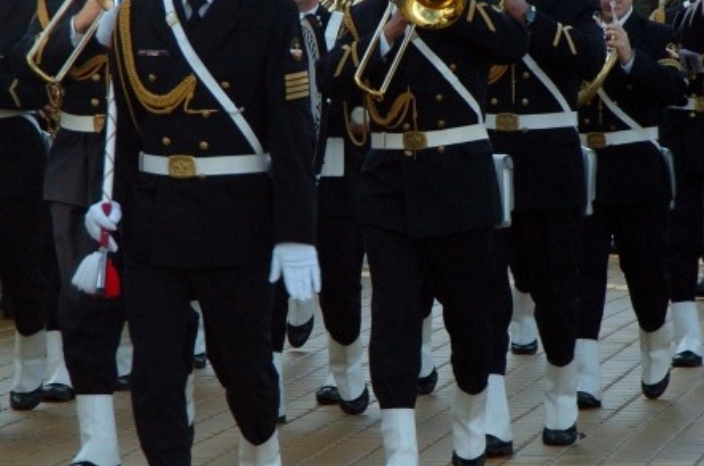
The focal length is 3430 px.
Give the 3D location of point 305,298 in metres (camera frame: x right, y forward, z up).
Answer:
(-0.15, 10.62, -0.20)

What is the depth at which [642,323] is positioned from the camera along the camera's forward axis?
1540 centimetres

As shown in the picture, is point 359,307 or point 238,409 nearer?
point 238,409

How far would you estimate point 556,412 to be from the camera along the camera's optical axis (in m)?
13.9

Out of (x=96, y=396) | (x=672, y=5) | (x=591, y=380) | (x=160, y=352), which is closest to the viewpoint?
(x=160, y=352)

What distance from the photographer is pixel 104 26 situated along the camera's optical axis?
1126 centimetres

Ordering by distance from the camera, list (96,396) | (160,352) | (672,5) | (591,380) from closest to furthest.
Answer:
(160,352) < (96,396) < (591,380) < (672,5)

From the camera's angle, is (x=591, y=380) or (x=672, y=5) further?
(x=672, y=5)

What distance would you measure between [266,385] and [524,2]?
2.32 metres

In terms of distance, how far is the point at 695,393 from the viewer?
15.7 metres

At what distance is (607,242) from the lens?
15469 mm

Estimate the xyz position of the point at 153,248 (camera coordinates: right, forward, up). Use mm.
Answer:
(-618, 10710, -50)

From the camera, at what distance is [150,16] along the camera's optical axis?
35.6 feet

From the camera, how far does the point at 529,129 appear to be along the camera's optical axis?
14.0m

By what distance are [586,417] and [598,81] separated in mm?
1538

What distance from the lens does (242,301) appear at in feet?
35.5

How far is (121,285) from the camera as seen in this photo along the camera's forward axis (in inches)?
442

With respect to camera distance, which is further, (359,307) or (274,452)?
(359,307)

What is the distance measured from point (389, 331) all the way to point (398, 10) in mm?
1149

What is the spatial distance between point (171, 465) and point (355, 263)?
4.36 m

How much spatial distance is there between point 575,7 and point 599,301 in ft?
6.30

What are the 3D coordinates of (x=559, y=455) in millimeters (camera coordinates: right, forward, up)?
(821, 13553, -881)

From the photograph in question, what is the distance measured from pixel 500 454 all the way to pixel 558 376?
49 centimetres
